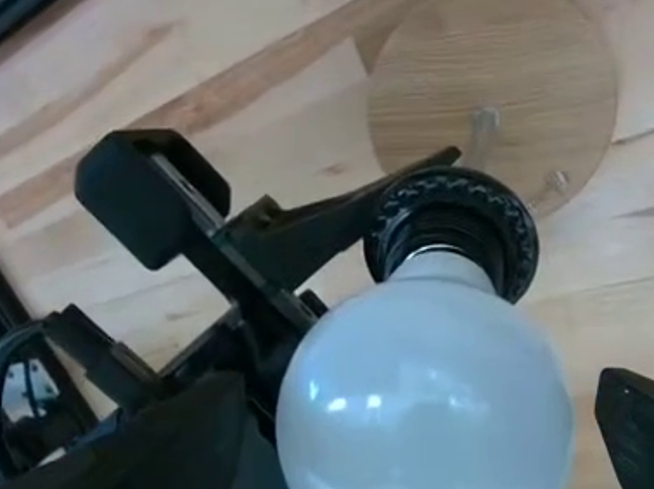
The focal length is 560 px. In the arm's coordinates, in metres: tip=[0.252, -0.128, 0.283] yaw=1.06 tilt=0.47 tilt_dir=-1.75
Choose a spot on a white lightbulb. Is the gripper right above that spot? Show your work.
White lightbulb: pixel (424, 422)
Spot straight below the gripper: (440, 395)
Gap right in the picture ≈ 0.003 m
Gap up in the picture ≈ 0.005 m (as if seen from straight overhead; perspective puts the point's pixel below the landing spot)
Picture right, in the arm's axes = (cos(yaw), sin(yaw)) = (cos(1.06), sin(1.06)) = (0.489, 0.872)
Picture up, in the arm's axes = (-sin(yaw), cos(yaw)) = (-0.872, 0.489)
Move = gap right · picture right + gap up · picture up = 0.003 · (0.489, 0.872) + 0.005 · (-0.872, 0.489) = (-0.003, 0.005) m
Target = tip + move = (0.252, -0.128) + (-0.003, 0.005) = (0.249, -0.123) m
Distance to move = √((-0.003)² + 0.005²) = 0.006 m
Lined up (within 0.02 m)? 0.006 < 0.02, so yes
